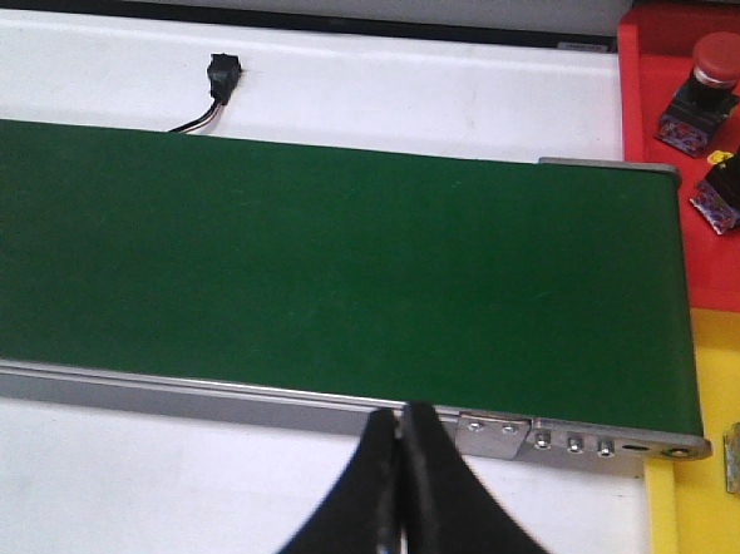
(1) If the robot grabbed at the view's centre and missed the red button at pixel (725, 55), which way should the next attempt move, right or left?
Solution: Right
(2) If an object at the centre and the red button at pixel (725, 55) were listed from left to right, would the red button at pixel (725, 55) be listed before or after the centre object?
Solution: After
